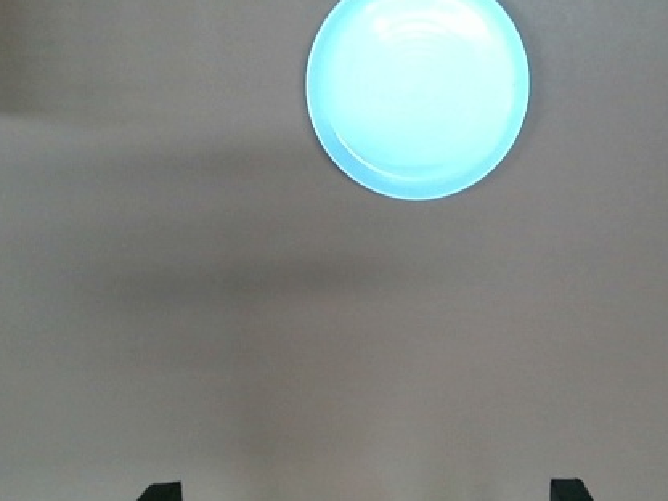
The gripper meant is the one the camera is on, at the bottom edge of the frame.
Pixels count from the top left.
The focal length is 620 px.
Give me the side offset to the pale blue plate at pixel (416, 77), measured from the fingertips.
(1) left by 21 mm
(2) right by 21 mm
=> (2)
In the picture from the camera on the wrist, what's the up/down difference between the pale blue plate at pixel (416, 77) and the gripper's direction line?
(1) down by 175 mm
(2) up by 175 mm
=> (2)
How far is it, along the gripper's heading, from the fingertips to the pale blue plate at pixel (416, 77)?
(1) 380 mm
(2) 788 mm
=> (1)
